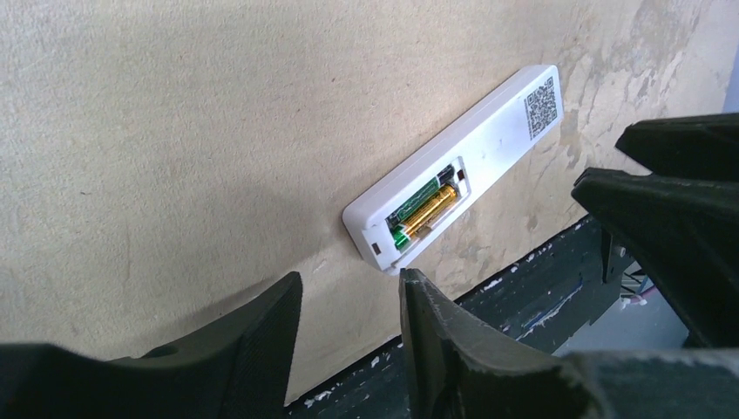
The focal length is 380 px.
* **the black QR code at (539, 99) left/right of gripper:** right
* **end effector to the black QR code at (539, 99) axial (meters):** 0.102
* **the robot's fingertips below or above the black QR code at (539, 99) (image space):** below
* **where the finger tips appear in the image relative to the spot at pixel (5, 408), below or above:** above
